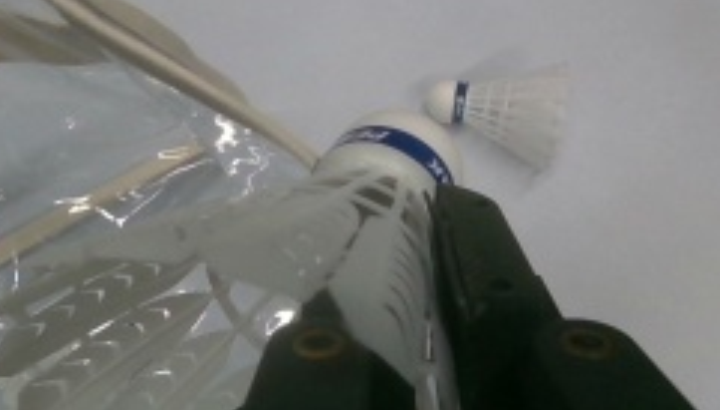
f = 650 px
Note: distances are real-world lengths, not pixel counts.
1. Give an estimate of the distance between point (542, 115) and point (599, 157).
roughly 8.4 centimetres
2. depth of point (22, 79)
roughly 35.4 centimetres
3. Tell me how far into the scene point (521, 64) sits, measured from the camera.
roughly 43.0 centimetres
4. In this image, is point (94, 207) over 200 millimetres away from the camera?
yes
